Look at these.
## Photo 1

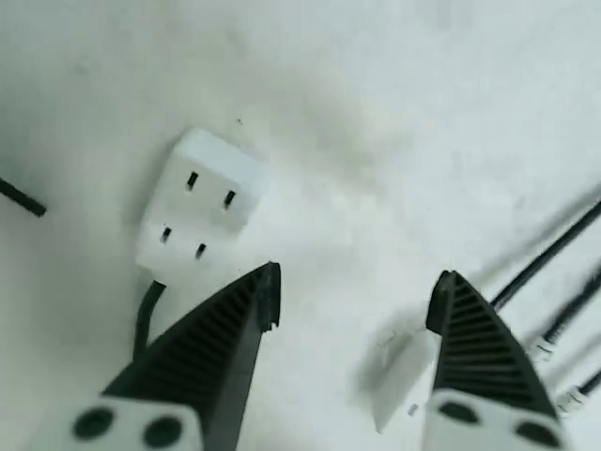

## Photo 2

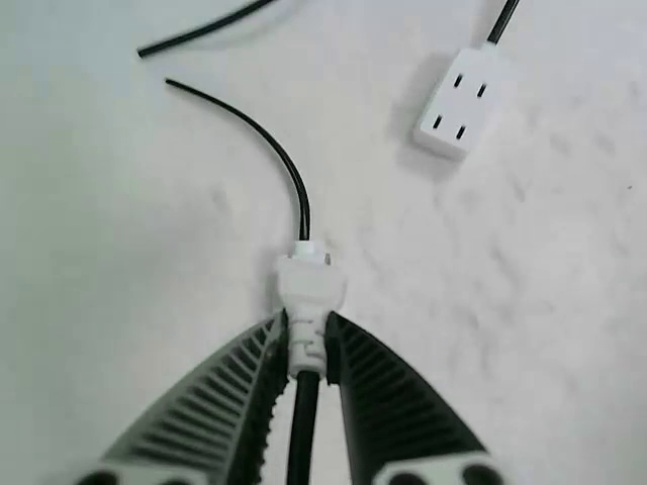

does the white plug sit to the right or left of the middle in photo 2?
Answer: right
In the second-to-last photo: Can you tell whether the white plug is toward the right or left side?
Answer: left
